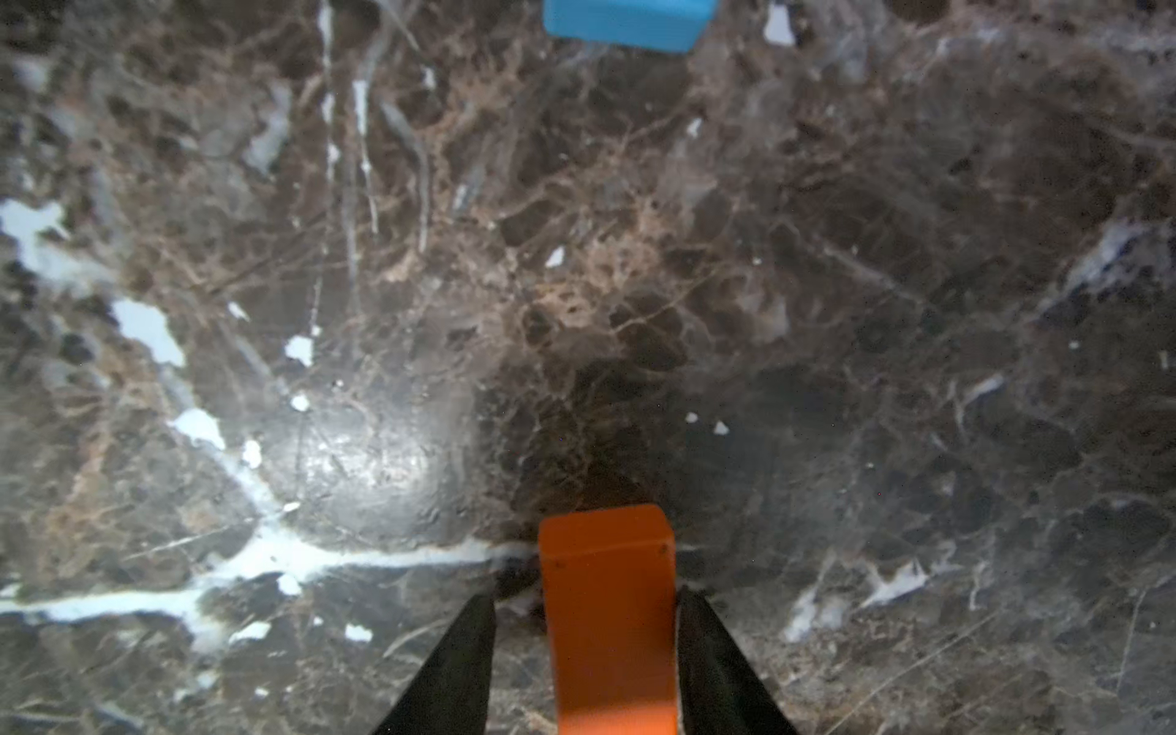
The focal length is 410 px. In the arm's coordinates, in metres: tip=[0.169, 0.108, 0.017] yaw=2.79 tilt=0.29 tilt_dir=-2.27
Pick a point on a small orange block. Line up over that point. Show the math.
Small orange block: at (608, 573)
Going straight down, the gripper lands at: (584, 612)
Offset right in the image ≈ 0.005 m
Offset up in the image ≈ 0.012 m
Image right, in the arm's axes = (cos(yaw), sin(yaw)) = (cos(2.79), sin(2.79)) = (-0.939, 0.344)
Image up, in the arm's axes = (-sin(yaw), cos(yaw)) = (-0.344, -0.939)
Move = offset right × image right + offset up × image up = 0.005 × (-0.939, 0.344) + 0.012 × (-0.344, -0.939) = (-0.009, -0.010) m
Target = tip + move = (0.169, 0.108) + (-0.009, -0.010) = (0.160, 0.098) m
Distance to move = √((-0.009)² + (-0.010)²) = 0.013 m
Lined up before the move (within 0.02 m)? 0.013 < 0.02, so yes
